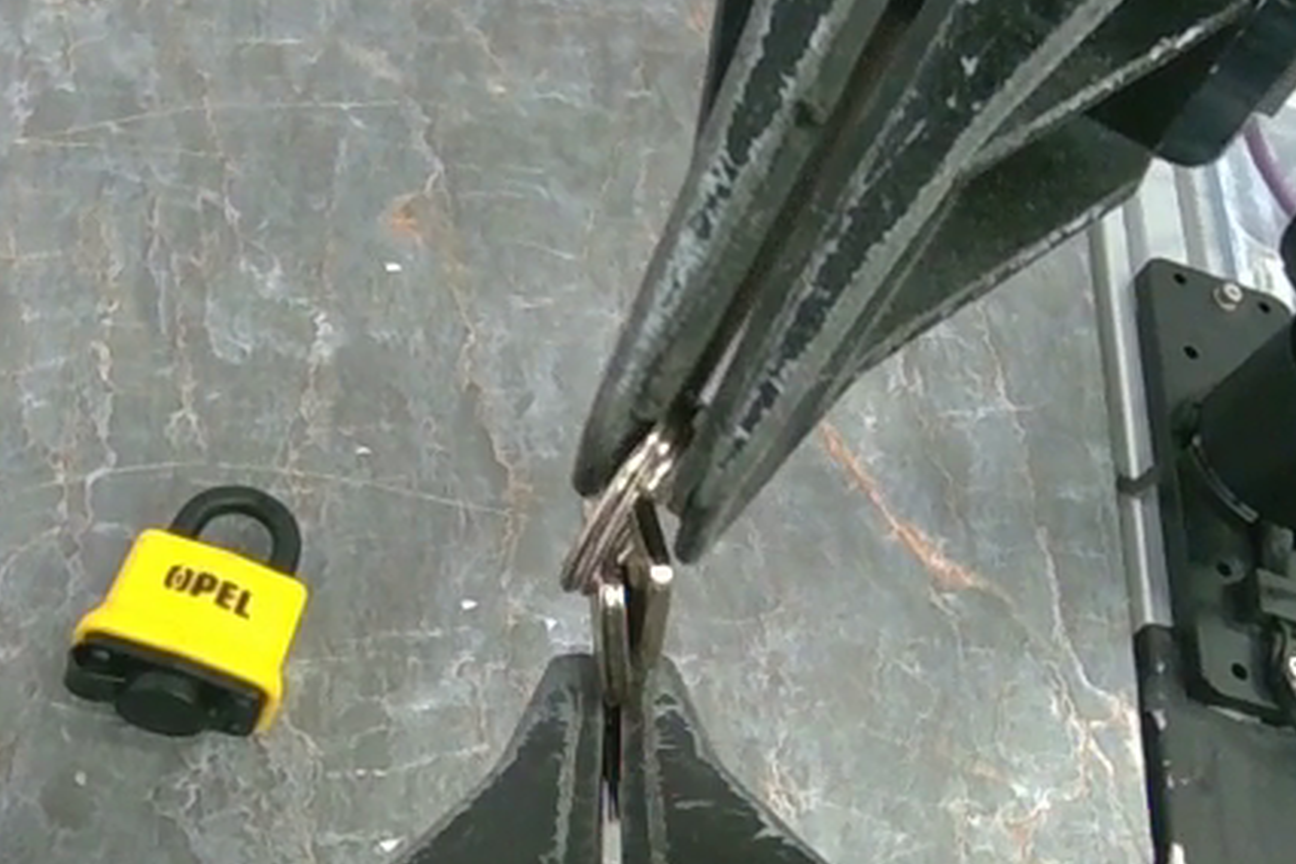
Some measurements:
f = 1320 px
<question>How far away does the yellow-and-black padlock seen at (x=187, y=637) sit from the point where this was shot? Tell me briefly.</question>
<answer>I'd estimate 12.2 in.</answer>
<question>need width of the yellow-and-black padlock seen at (x=187, y=637)
Tell me briefly.</question>
<answer>Approximately 1.7 in.</answer>
